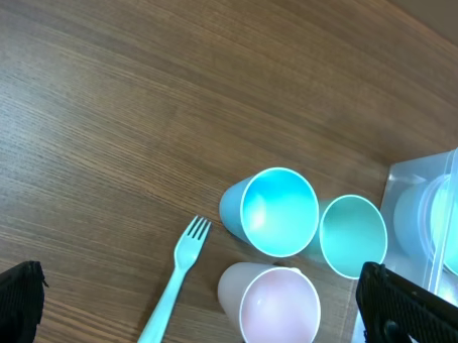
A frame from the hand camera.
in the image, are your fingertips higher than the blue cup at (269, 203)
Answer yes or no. No.
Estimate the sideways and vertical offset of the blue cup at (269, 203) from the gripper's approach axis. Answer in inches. Aligning the claw with the blue cup at (269, 203) in gripper coordinates takes 2.8 in to the right and 4.8 in down.
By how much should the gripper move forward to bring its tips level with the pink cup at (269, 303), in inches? About 5.4 in, forward only.
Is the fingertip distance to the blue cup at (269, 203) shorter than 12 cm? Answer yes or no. No
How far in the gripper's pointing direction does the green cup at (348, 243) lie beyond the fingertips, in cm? Something like 19.4 cm.
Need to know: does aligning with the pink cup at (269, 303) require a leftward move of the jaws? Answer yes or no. No
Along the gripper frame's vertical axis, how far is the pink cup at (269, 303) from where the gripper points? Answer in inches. In the tool frame, the vertical correction needed to align with the pink cup at (269, 303) is 6.7 in down.
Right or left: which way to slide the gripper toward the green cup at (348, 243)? It's right for the green cup at (348, 243).
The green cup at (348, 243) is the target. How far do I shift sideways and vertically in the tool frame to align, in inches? Move the gripper 5.9 in to the right and 5.9 in down.
